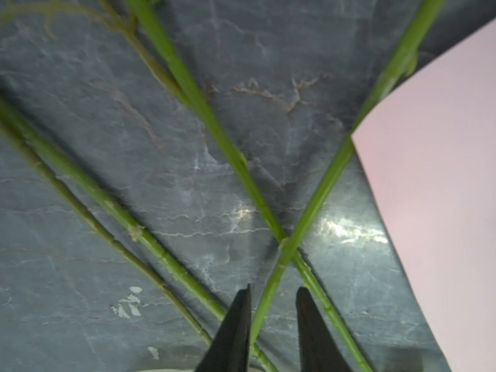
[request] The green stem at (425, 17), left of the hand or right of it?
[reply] Right.
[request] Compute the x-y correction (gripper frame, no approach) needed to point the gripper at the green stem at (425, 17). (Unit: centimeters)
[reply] 4.4 cm to the right, 10.0 cm up.
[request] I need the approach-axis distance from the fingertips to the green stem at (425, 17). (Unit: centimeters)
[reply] ~0.8 cm.
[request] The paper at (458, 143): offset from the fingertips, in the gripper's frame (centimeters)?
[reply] 6.5 cm to the right, 6.7 cm up, 0.7 cm forward.
